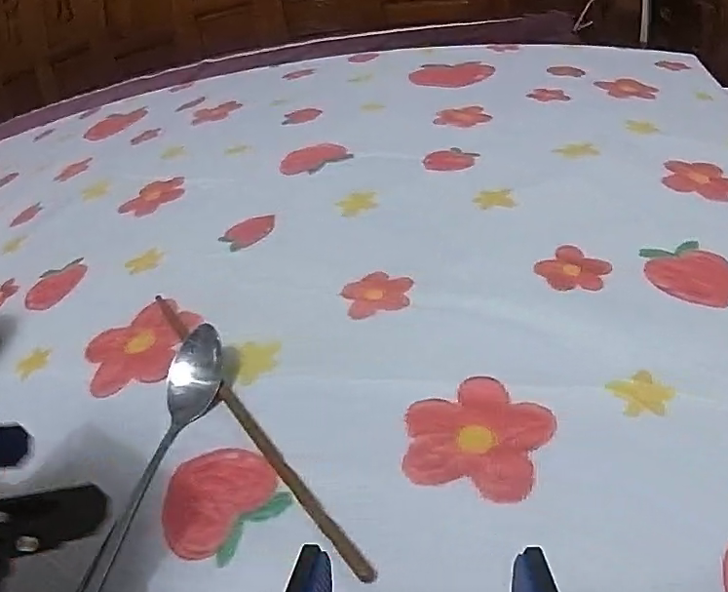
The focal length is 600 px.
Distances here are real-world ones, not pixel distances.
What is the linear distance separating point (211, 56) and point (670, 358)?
1.357 metres

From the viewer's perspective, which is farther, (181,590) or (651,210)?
(651,210)

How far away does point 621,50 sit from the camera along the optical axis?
565 millimetres

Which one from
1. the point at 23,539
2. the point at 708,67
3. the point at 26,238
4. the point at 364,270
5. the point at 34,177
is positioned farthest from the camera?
the point at 708,67

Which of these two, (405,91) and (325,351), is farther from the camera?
(405,91)

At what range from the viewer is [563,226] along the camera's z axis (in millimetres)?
311

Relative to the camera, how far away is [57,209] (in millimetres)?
487

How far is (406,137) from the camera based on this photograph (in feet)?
1.418

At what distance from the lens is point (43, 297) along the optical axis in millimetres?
366

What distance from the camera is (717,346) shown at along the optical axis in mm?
224

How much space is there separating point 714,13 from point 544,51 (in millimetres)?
253

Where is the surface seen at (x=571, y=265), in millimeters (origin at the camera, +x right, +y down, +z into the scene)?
(101, -17, 283)

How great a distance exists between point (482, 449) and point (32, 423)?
22.2 centimetres

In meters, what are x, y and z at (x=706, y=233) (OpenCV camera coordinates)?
(0.183, -0.042, 0.289)

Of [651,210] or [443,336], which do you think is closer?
[443,336]

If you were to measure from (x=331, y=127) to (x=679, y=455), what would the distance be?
0.372 metres

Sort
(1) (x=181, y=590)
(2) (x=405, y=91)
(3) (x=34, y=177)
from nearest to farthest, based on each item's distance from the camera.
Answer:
(1) (x=181, y=590)
(2) (x=405, y=91)
(3) (x=34, y=177)

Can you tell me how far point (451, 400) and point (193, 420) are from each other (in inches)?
4.32

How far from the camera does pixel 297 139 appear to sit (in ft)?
1.535

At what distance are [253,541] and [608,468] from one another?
12.8 centimetres

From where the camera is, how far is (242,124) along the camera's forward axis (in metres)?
0.527

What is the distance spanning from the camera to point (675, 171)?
13.64 inches

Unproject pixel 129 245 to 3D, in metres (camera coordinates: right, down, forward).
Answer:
(-0.160, -0.040, 0.390)
